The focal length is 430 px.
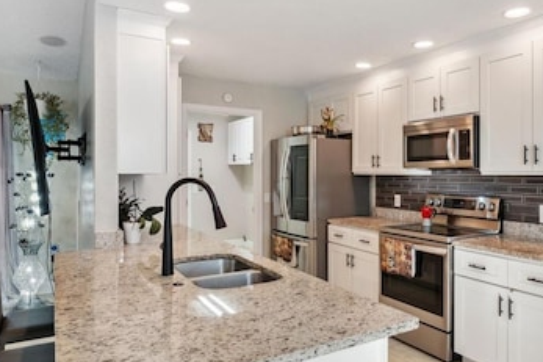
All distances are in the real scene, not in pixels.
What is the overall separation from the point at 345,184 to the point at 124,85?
95.4 inches

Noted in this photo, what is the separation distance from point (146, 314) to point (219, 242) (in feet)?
4.54

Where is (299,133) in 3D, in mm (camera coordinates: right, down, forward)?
(336, -520, 4768)

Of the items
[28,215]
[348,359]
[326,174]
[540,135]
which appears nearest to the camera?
[348,359]

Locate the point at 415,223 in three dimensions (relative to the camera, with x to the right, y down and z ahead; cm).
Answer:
(136, 39, 391)

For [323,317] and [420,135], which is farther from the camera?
[420,135]

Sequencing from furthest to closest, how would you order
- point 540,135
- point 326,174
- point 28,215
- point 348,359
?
1. point 28,215
2. point 326,174
3. point 540,135
4. point 348,359

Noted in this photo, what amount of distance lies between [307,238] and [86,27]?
8.54 feet

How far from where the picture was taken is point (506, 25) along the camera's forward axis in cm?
276

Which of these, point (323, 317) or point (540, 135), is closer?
point (323, 317)

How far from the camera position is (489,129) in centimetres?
297

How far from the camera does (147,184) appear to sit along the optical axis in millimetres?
3802

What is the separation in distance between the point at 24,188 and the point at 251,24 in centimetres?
358

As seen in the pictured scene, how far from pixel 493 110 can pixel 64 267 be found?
9.25 feet

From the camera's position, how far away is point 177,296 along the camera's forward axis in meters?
1.66

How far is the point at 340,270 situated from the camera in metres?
4.07

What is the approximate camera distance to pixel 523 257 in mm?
2415

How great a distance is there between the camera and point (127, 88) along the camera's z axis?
2.83m

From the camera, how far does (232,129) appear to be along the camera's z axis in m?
6.27

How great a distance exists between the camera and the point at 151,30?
9.49 ft

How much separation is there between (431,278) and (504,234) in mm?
727

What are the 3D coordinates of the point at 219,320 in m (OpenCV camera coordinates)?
(-0.15, 0.42, 1.36)

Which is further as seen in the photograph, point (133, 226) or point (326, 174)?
point (326, 174)
